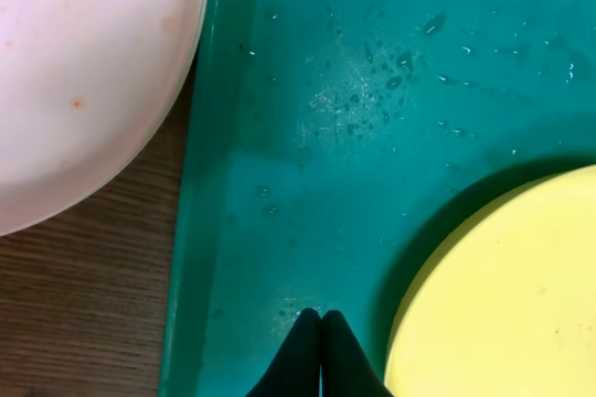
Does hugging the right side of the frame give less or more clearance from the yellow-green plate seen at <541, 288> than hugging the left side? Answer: Less.
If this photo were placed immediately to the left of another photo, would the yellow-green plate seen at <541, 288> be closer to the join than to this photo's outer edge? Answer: Yes.
